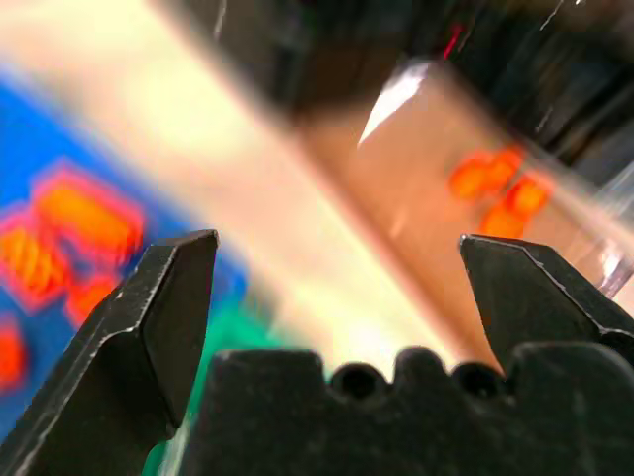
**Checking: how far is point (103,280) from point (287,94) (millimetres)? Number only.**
244

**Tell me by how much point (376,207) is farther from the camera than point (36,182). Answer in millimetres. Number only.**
113

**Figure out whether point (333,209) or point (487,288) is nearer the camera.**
point (487,288)

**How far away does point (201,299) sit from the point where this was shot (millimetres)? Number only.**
88

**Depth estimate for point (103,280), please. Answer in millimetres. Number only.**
261

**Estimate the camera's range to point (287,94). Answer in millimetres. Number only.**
391

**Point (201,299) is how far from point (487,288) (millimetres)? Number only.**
66

